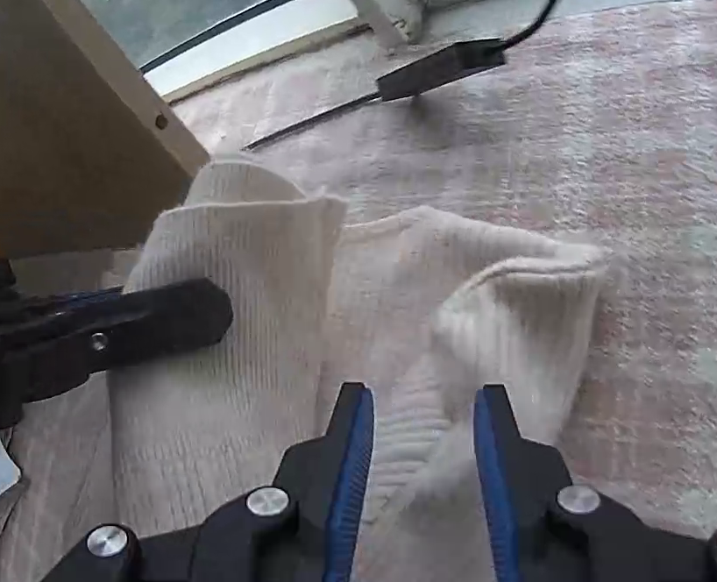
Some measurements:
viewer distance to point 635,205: 157 mm
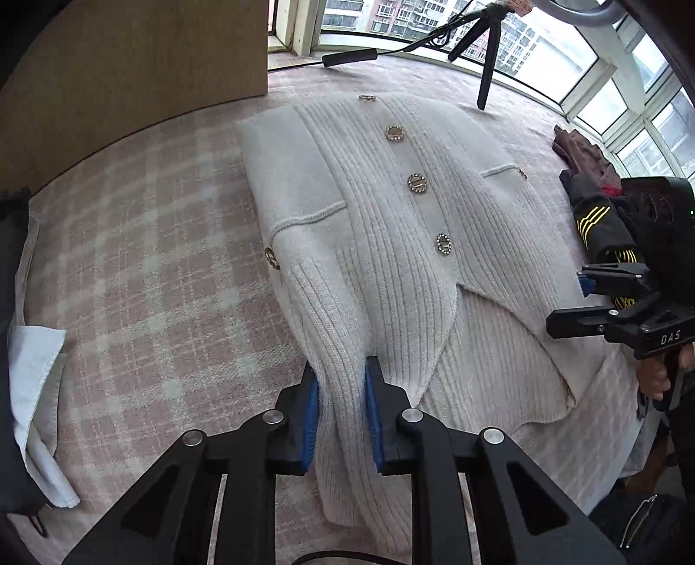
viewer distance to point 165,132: 161 mm
